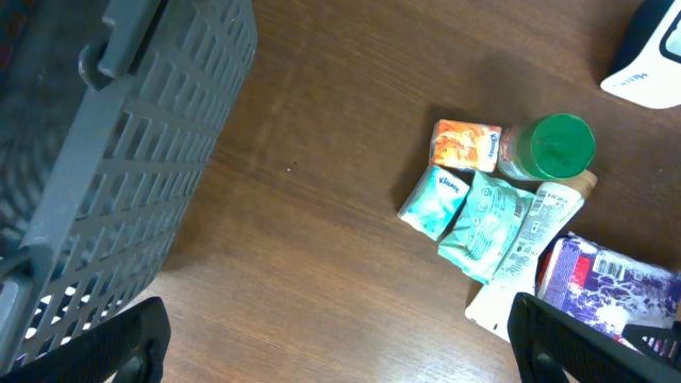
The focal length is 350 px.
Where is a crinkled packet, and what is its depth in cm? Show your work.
Position in the image: (479, 240)
Opposite edges: (462, 269), (506, 183)
Size in pixels = √((506 - 462)² + (269 - 183)²) = 97 px
True size ≈ 11.2 cm
Distance from the camera = focal length · true size / size in pixels = 350 · 11.2 / 97 = 40.4 cm
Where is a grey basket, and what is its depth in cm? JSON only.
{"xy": [133, 145], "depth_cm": 20.7}
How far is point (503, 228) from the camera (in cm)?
38.2
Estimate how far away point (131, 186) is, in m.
0.229
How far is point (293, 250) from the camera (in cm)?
42.1
